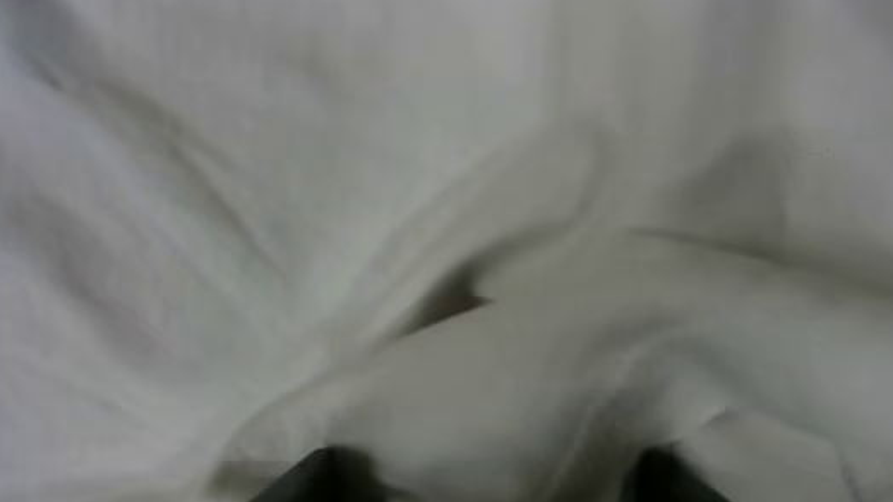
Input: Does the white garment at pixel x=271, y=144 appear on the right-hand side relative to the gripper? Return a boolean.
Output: False
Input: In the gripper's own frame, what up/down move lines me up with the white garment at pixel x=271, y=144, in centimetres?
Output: 4.9 up
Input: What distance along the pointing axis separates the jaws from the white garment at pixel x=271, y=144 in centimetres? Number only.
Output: 3.7
